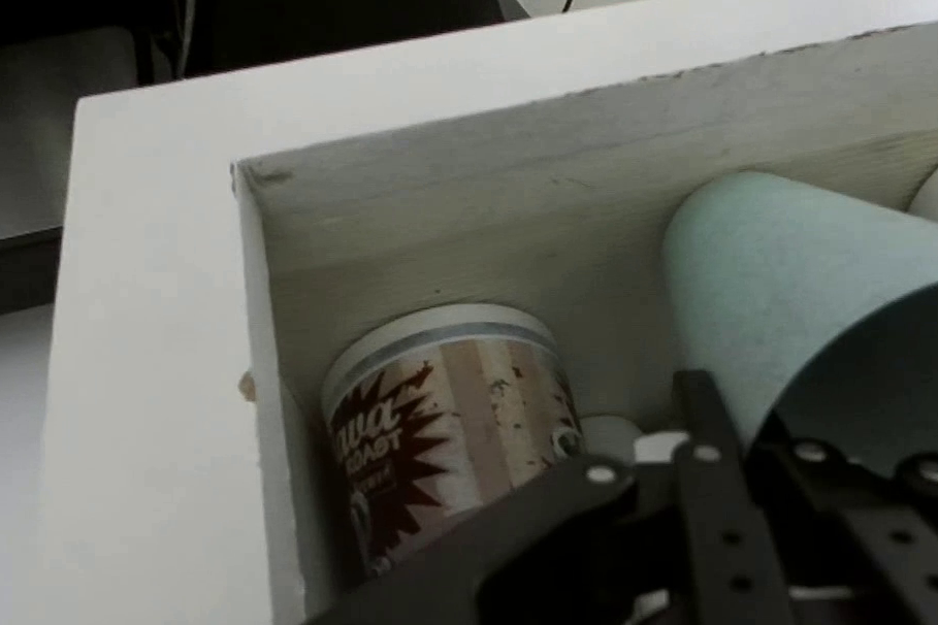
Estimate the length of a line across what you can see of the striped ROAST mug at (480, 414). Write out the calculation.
Physical size: about 8.3 cm
Edges: (334, 462), (568, 386)
Apparent size = sqrt((568 - 334)^2 + (462 - 386)^2) = 246 px
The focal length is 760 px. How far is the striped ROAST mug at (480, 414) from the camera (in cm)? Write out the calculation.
Distance from the camera = focal length * physical size / apparent size = 760 * 8.3 / 246 = 25.6 cm
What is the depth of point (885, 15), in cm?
23.5
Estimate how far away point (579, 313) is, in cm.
28.8
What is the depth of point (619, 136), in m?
0.226
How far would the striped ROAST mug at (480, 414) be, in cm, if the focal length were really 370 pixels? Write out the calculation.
Distance from the camera = focal length * physical size / apparent size = 370 * 8.3 / 246 = 12.5 cm
